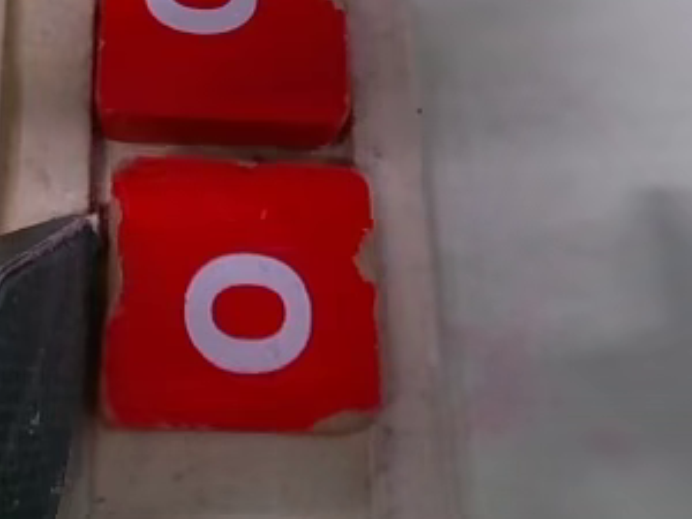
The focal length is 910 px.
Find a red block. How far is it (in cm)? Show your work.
Position in the image: (243, 331)
Edge pixels: (239, 430), (246, 165)
Span in pixels = √((246 − 239)² + (430 − 165)²) = 265 px
True span ≈ 3.0 cm
Distance from the camera = focal length × true span ÷ span in pixels = 910 × 3.0 ÷ 265 = 10.3 cm
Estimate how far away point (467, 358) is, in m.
0.112
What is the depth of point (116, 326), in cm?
9.9
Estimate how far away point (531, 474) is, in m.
0.108
